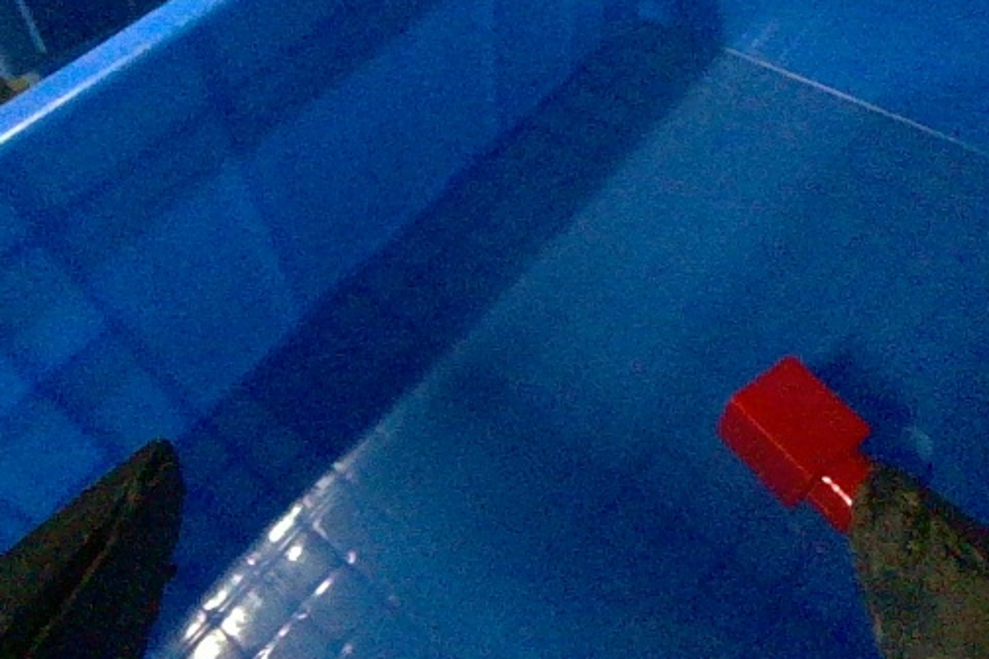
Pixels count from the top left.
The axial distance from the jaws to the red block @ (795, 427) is 5.2 inches.
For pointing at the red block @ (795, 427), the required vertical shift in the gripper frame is down.
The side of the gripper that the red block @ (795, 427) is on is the right.
